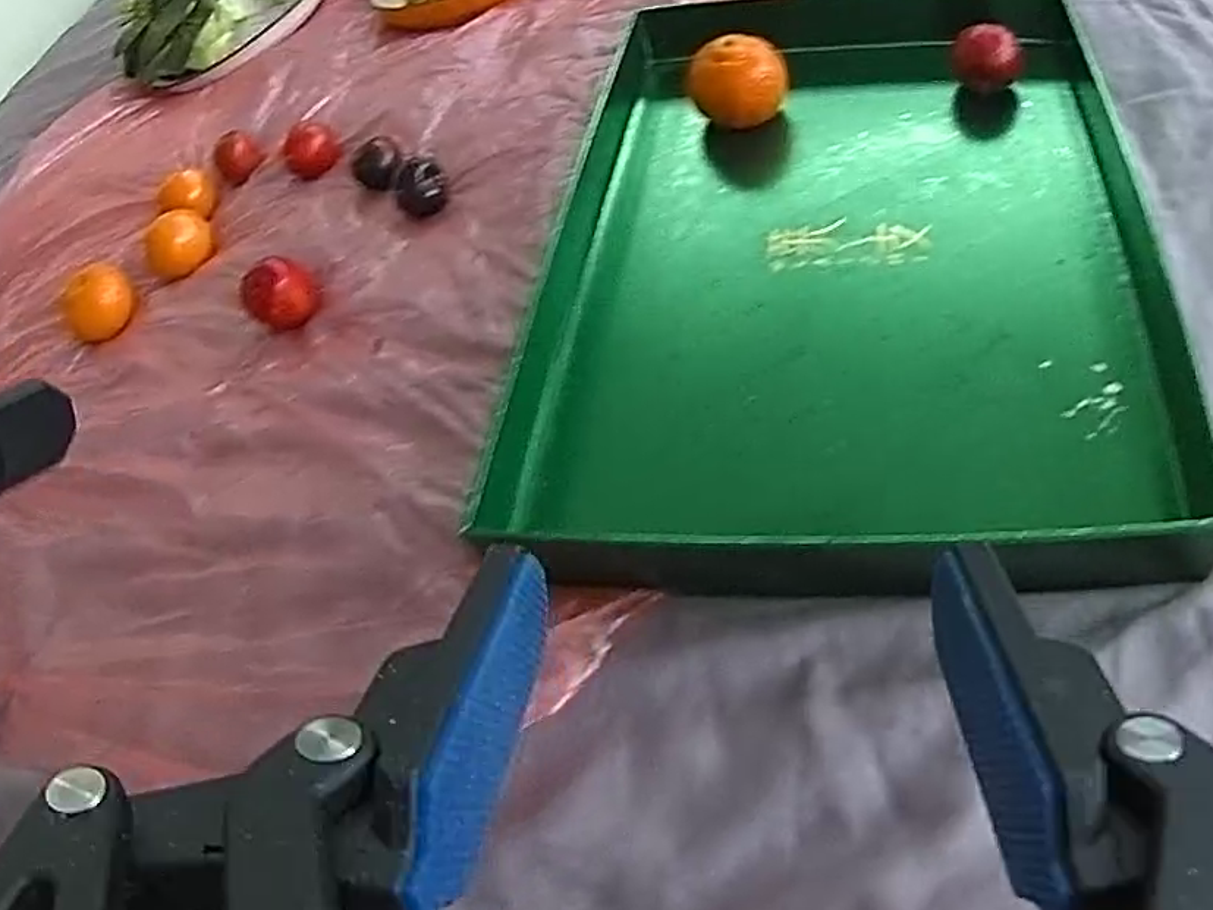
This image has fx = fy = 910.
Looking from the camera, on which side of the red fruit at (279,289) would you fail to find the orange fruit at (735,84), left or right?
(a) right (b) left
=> b
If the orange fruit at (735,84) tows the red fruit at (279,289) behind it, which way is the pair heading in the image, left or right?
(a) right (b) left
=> a
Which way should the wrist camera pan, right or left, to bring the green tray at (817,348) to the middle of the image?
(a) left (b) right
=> b
